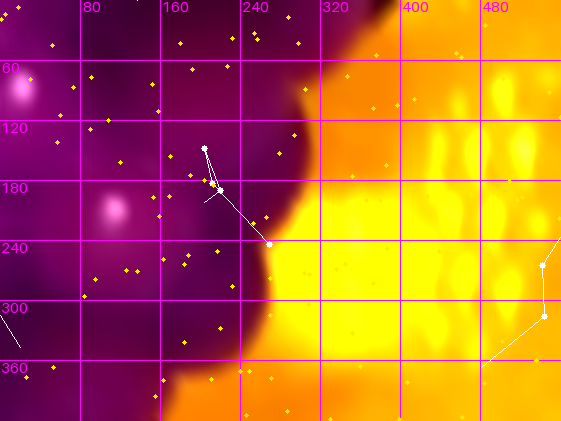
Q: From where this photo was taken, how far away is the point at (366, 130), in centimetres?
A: 23.1 cm.
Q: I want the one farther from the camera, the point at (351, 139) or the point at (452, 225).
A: The point at (351, 139).
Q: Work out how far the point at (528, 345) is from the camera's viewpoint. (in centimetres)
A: 15.3 cm.
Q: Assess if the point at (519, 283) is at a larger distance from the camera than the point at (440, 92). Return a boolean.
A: False
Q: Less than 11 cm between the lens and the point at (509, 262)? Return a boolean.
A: False
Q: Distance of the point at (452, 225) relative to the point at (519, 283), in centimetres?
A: 3.0 cm.
